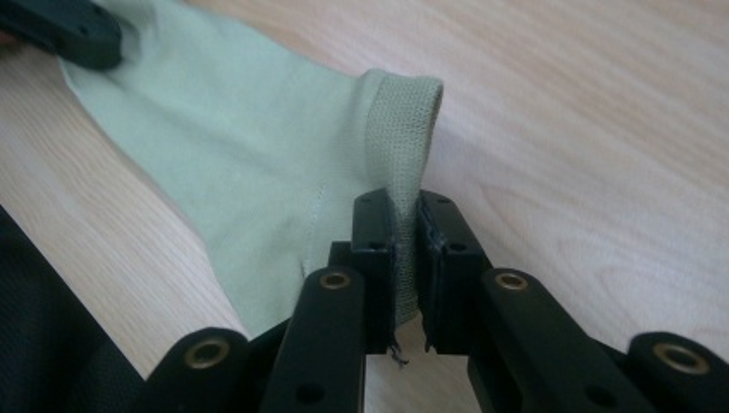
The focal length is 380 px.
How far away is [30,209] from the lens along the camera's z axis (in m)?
0.153

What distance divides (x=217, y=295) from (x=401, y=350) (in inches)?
2.59

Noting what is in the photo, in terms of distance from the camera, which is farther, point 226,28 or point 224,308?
point 226,28

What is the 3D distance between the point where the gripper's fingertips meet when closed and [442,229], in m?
0.032

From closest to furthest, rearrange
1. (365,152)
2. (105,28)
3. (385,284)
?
(385,284) → (365,152) → (105,28)

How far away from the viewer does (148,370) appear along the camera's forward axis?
13.0 cm

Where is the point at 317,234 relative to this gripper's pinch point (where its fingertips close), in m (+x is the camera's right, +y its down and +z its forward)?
(-0.023, 0.002, 0.001)

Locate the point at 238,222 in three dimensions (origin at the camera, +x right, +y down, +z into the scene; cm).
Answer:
(-4.2, 0.6, 12.5)

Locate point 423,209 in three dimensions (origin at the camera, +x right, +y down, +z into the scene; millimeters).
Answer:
(15, 1, 94)

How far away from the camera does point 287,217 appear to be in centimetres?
11.9

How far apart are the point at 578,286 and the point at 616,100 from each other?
0.072 meters

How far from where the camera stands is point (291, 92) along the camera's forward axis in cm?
14.4

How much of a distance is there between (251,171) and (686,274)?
147mm

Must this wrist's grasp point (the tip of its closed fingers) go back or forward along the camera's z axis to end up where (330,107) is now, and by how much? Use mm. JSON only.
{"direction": "forward", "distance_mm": 24}

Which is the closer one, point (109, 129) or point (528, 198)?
point (528, 198)

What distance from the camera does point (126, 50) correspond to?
0.163m

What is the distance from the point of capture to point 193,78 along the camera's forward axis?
155 mm

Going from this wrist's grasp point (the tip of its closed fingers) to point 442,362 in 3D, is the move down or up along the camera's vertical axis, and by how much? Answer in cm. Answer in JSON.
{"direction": "down", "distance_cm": 4.3}

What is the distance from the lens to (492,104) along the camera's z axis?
0.144 m

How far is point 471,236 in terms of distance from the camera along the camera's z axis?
0.259ft

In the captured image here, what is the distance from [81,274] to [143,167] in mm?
47

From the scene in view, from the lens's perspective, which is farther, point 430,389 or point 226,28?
point 226,28

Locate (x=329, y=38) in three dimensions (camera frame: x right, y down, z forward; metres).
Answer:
(-0.015, -0.072, 0.161)

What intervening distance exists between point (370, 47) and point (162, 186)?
10.1 centimetres

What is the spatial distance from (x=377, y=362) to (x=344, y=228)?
46 mm

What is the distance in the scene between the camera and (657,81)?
0.139m

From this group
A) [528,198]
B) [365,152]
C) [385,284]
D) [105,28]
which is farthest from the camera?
[105,28]
